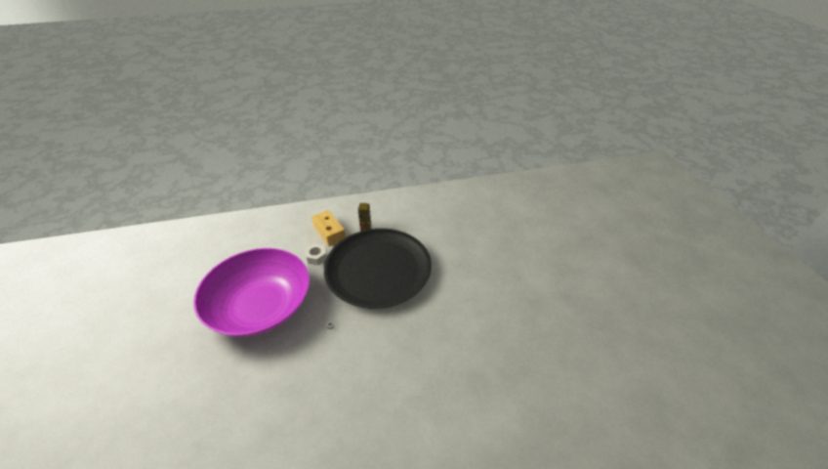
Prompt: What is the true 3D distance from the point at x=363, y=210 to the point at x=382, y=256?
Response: 87 millimeters

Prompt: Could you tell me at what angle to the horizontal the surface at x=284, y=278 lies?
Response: 30°

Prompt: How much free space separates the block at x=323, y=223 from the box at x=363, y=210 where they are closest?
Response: 31 millimeters

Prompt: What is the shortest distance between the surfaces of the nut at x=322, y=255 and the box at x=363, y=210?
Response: 76 millimeters

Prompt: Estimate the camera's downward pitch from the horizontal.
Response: 43°

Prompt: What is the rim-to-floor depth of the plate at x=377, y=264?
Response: 12 millimeters

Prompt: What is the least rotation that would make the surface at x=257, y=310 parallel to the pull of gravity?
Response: 90°

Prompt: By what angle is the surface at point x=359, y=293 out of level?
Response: 2°

